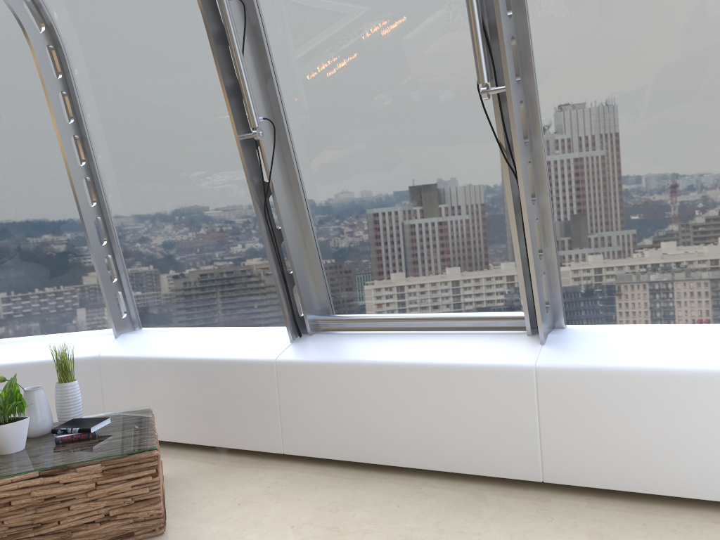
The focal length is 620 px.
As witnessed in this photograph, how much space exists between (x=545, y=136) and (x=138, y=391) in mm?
3114

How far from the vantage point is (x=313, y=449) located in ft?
12.0

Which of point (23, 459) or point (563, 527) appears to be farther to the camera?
point (23, 459)

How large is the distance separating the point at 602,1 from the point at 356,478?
268 cm

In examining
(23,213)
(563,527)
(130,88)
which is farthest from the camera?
(23,213)

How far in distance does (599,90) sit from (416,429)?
6.35 feet

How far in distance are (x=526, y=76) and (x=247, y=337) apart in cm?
238

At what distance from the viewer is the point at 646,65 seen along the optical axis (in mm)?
2826

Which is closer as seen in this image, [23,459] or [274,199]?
[23,459]

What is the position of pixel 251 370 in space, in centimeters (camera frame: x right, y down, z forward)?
(-67, 62, 383)

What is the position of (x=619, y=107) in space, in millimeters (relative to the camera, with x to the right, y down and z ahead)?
(1223, -763, 2936)

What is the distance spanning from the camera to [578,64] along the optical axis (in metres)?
2.94

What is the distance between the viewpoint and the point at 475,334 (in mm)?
3472

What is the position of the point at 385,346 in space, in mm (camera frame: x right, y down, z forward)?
(147, 441, 3572)

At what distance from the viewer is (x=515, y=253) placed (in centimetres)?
318

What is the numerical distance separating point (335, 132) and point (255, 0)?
2.79 ft

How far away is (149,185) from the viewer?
172 inches

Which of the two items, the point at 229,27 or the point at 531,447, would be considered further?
the point at 229,27

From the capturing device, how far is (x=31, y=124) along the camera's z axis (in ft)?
14.5

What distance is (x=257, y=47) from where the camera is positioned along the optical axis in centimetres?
358

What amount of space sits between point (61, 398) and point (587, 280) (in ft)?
9.45

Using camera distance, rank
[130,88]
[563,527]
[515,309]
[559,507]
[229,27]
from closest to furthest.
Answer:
[563,527]
[559,507]
[229,27]
[515,309]
[130,88]

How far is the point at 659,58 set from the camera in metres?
2.79
